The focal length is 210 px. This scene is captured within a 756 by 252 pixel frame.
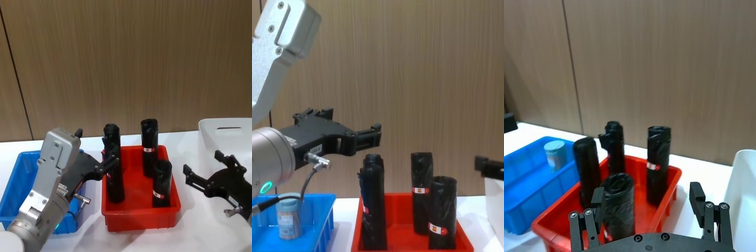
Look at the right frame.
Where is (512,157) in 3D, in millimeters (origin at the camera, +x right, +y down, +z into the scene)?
(-285, 76, 517)

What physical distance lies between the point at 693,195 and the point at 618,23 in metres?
0.517

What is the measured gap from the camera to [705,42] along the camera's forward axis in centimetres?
46.3

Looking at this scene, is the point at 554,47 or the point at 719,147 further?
the point at 554,47

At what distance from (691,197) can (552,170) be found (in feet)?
1.492

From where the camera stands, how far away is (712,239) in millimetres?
114

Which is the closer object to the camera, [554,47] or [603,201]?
[603,201]

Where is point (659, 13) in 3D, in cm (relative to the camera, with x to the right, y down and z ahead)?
(7.1, -26.8, 48.7)

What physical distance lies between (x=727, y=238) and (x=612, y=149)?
0.334 meters

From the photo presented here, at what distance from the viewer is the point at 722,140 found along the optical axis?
0.534m

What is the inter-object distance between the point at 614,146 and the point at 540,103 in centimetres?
49.2

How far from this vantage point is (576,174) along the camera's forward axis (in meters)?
0.490

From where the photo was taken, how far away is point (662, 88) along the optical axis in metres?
0.554

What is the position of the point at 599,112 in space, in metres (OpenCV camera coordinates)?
(-0.100, -0.044, 0.687)

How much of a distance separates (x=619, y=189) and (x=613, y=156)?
0.642 feet

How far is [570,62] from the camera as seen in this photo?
66.1 cm

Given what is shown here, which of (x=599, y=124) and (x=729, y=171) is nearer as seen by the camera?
(x=729, y=171)

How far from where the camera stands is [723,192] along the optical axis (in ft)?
1.505

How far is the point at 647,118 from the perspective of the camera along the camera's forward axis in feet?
2.012

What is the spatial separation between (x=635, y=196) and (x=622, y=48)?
1.259 ft

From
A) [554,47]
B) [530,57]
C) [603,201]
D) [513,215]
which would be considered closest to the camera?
[603,201]

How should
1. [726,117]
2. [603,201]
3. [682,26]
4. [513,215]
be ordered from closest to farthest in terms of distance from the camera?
[603,201], [513,215], [682,26], [726,117]

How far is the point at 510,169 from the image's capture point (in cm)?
51.9
